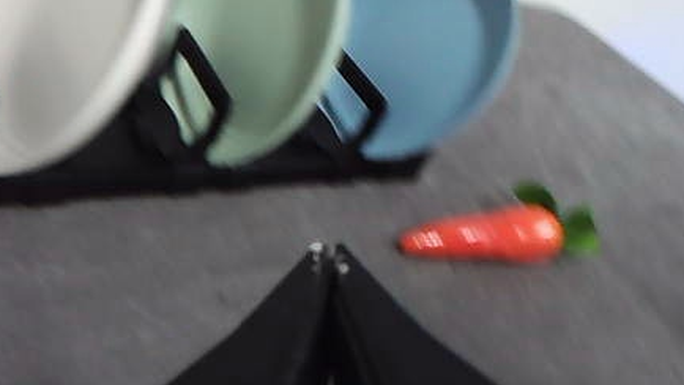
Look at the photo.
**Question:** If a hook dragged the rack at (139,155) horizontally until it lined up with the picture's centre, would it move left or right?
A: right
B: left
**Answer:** A

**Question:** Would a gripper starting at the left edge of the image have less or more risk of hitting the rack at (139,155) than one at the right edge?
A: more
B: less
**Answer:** A

